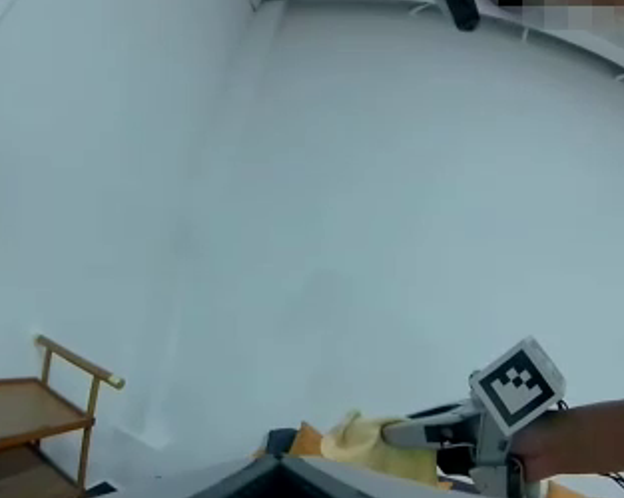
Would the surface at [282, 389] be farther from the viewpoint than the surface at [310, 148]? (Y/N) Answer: N
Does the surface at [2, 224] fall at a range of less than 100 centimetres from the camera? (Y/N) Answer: Y
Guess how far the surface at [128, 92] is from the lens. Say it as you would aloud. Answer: eighty-nine centimetres
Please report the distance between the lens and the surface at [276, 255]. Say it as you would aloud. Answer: one hundred twenty centimetres
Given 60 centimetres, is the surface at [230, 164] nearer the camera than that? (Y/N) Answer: N
